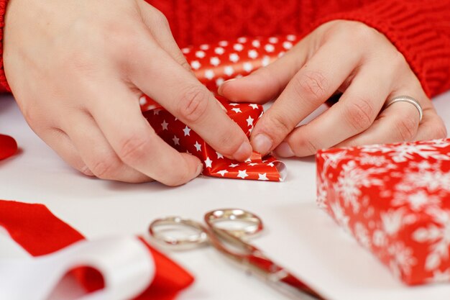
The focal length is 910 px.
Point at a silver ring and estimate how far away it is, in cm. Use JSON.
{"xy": [408, 101], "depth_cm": 55.3}
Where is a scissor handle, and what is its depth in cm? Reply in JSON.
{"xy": [179, 241], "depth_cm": 41.1}
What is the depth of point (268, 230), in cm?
43.4
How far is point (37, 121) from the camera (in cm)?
50.8
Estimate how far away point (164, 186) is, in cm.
48.6
